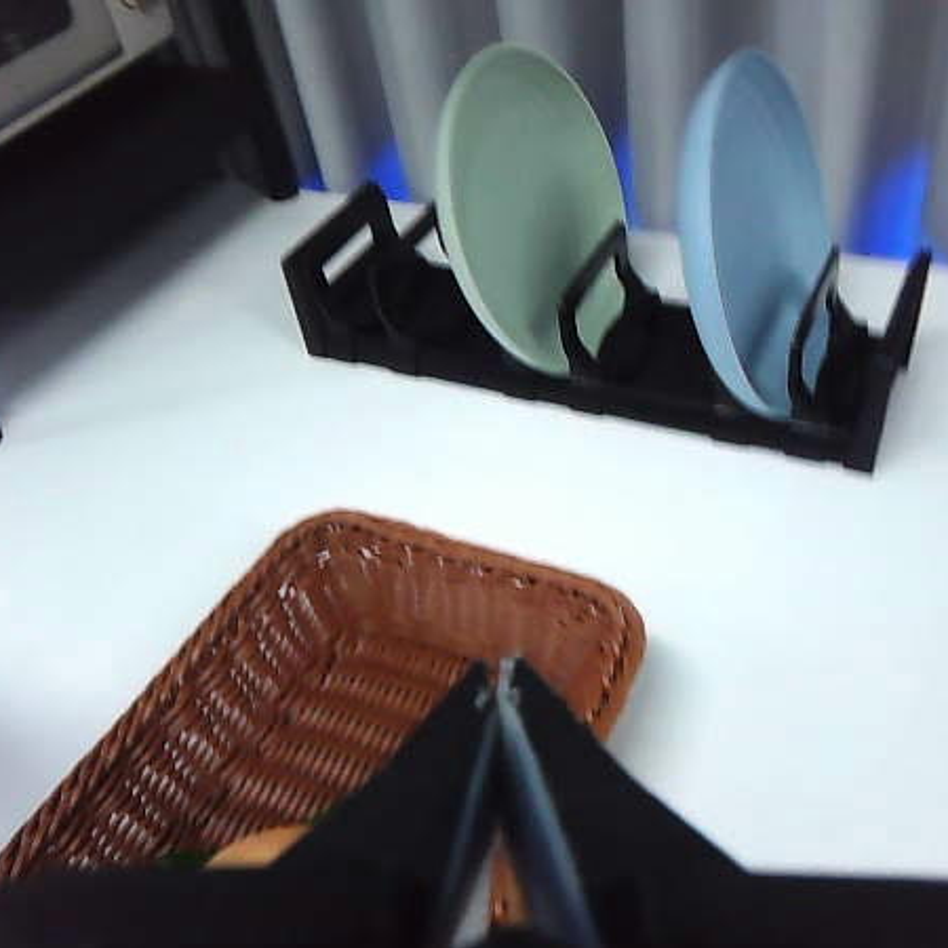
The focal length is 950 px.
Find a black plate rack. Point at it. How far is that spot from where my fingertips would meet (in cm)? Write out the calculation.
Where the fingertips would meet: at (506, 730), depth ≈ 12.3 cm
Black plate rack: at (395, 310), depth ≈ 69.8 cm
Ahead = object depth - fingertip depth = 69.8 - 12.3 = 57.5 cm
Right of the fingertips ≈ -7.8 cm
Down from the fingertips ≈ -17.1 cm
Straight-line distance = √(ahead² + right² + down²) = √(57.5² + (-7.8)² + (-17.1)²) = 60.5 cm
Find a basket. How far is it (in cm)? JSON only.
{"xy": [302, 683], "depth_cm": 48.0}
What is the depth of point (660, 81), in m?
0.71
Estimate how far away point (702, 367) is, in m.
0.63
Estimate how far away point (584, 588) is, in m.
0.43
